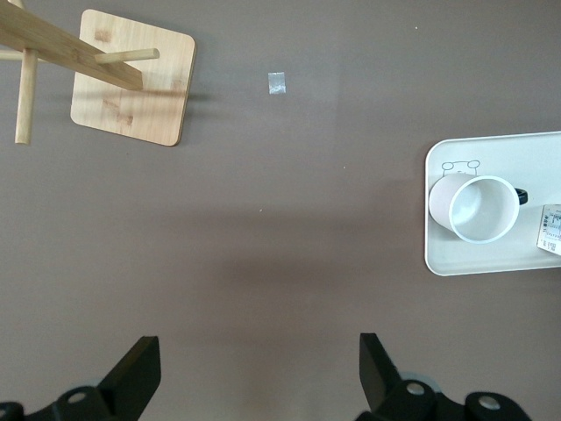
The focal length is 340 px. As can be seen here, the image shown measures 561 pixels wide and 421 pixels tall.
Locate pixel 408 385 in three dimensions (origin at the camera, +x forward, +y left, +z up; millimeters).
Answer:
(107, -40, -54)

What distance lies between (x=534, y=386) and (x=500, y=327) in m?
0.138

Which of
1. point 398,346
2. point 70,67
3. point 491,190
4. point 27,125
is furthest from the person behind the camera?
point 398,346

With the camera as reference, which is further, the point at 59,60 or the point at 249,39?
the point at 249,39

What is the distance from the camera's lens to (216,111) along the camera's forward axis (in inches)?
20.03

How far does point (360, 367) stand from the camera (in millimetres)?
147

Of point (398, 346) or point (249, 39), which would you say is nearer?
point (249, 39)

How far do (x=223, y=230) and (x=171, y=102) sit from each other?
20.8cm

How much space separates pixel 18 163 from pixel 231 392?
0.515m

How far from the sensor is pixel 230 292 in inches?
22.26

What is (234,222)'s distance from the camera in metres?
0.542

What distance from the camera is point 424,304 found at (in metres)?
0.574

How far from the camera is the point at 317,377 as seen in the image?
1.963 feet

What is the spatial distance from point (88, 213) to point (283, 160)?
322mm

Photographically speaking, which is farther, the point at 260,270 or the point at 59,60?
the point at 260,270

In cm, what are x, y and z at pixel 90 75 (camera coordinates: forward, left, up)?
(38.8, 22.2, 16.0)

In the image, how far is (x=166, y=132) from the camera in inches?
20.01

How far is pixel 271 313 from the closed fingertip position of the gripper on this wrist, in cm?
42.3

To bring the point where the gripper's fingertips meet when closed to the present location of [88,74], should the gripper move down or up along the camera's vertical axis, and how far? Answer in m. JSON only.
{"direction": "up", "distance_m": 0.222}

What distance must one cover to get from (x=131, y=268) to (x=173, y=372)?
20.0 cm

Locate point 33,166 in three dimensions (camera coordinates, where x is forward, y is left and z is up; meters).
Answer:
(0.522, 0.387, 0.075)

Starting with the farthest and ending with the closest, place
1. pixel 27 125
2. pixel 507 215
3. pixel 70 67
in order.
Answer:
pixel 507 215 > pixel 70 67 > pixel 27 125

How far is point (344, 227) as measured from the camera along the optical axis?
0.546m

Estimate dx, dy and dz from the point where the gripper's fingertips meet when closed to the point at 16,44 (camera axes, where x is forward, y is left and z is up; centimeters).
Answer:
(10.3, 20.1, 19.7)

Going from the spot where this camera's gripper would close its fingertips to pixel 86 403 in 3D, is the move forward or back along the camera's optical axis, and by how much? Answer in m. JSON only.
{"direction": "back", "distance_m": 0.064}

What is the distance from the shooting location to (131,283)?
561 millimetres

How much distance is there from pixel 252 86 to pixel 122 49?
19.1 cm
